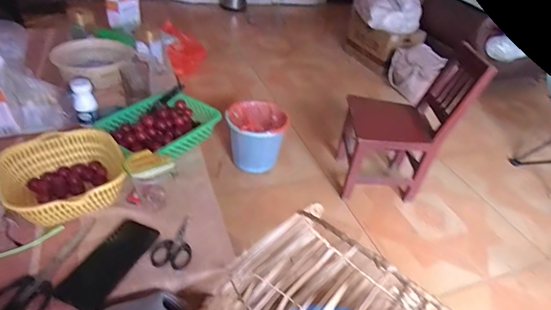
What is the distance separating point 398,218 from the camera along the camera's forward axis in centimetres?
134.4

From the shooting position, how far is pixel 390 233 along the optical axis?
1.311m

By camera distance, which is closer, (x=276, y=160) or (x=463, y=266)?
(x=463, y=266)

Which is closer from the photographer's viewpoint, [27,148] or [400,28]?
[27,148]

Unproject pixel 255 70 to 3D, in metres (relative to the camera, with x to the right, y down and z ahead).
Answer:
(-0.115, -0.490, 2.057)

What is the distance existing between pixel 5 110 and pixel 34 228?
1.058ft

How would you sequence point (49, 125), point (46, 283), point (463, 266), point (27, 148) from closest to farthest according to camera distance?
point (46, 283) < point (27, 148) < point (49, 125) < point (463, 266)

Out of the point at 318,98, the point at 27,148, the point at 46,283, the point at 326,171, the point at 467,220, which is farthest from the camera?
the point at 318,98

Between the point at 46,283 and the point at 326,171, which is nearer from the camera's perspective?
the point at 46,283

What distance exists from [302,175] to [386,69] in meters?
1.101

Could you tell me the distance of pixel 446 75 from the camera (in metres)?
1.247

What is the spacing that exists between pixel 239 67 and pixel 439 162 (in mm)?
1168

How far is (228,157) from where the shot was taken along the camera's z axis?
4.882 feet

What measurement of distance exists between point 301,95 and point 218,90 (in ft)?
1.506

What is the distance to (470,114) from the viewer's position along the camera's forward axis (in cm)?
211.6

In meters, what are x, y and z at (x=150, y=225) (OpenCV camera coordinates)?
(-0.223, 0.126, 0.634)

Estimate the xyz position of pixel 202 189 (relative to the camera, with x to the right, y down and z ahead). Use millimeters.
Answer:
(-149, 70, 724)

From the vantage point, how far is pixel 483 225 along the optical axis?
4.402 ft

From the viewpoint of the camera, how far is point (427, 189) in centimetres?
143.7

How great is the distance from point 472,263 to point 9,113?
139.4 cm

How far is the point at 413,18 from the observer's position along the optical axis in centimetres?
211.8

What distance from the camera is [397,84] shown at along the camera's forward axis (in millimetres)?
2048

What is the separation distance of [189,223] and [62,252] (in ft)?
0.674
